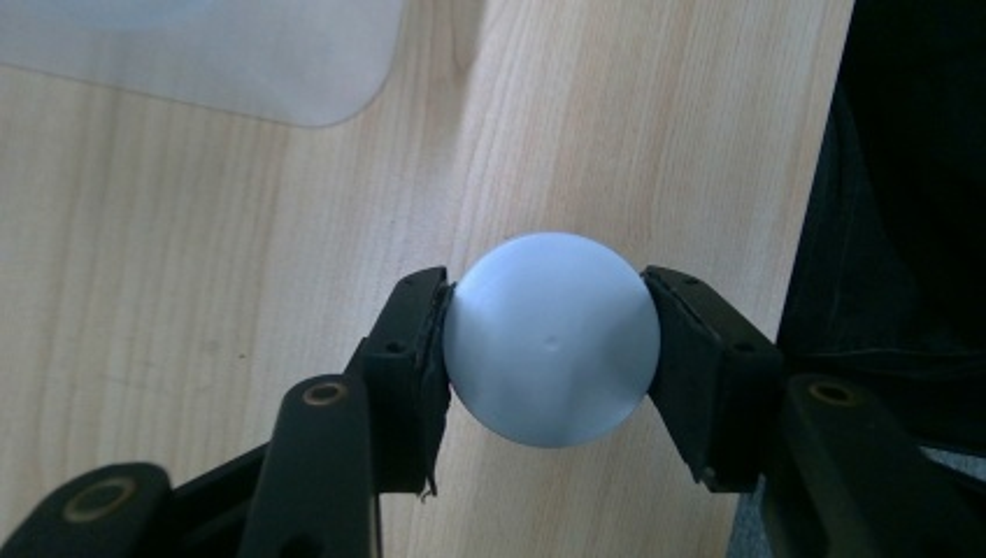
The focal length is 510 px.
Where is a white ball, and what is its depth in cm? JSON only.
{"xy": [552, 328], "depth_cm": 8.6}
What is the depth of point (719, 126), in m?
0.172
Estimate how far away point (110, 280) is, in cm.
18.3
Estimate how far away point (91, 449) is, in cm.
18.5
